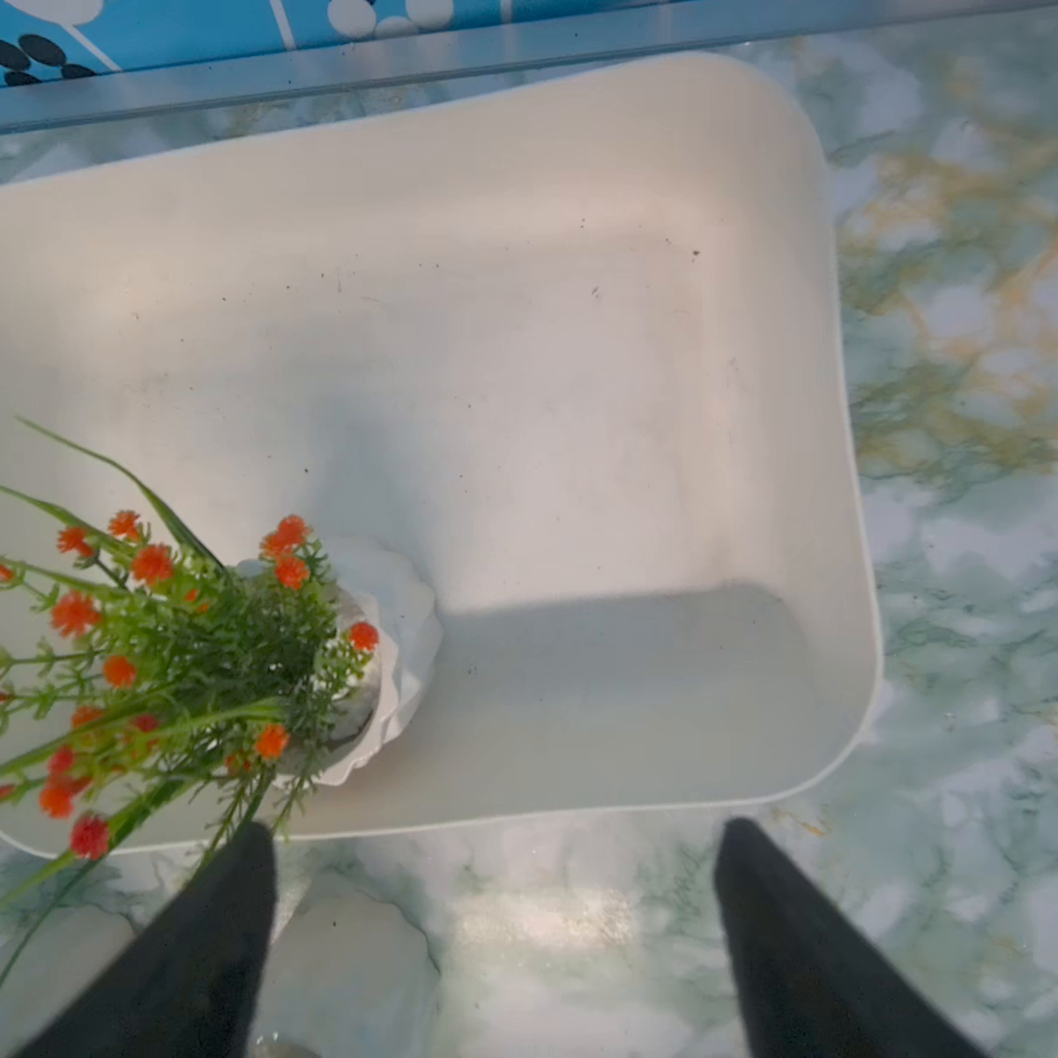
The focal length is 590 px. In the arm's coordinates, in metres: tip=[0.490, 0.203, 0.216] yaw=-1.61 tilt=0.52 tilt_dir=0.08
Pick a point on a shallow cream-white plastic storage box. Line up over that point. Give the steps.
Shallow cream-white plastic storage box: pixel (516, 346)
Where the gripper would land: (511, 649)
Offset right in the image ≈ 0.003 m
Offset up in the image ≈ 0.140 m
Image right, in the arm's axes = (cos(yaw), sin(yaw)) = (cos(-1.61), sin(-1.61)) = (-0.039, -0.999)
Image up, in the arm's axes = (-sin(yaw), cos(yaw)) = (0.999, -0.039)
Move = offset right * image right + offset up * image up = 0.003 * (-0.039, -0.999) + 0.140 * (0.999, -0.039) = (0.140, -0.008) m
Goal = tip + move = (0.490, 0.203) + (0.140, -0.008) = (0.630, 0.195) m
Distance to move = sqrt(0.140^2 + (-0.008)^2) = 0.140 m
Lined up already (within 0.02 m)? 0.140 >= 0.02, so no
